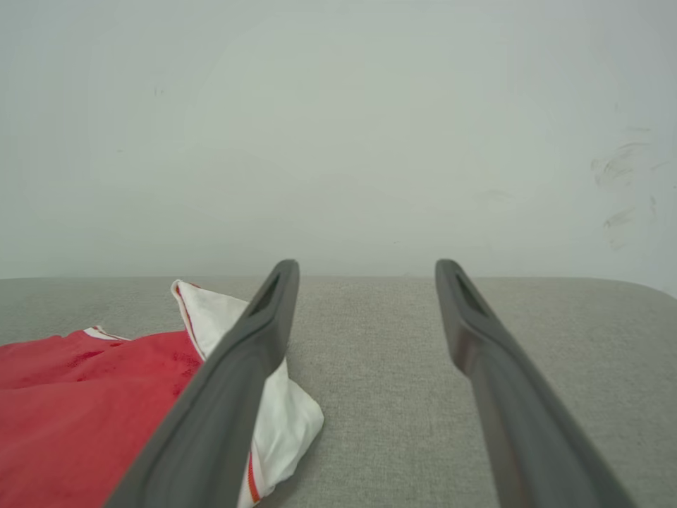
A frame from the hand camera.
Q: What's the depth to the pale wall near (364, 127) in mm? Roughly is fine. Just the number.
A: 542
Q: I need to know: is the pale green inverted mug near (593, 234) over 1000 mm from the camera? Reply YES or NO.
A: no pale green inverted mug visible
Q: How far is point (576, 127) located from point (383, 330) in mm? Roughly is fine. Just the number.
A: 448
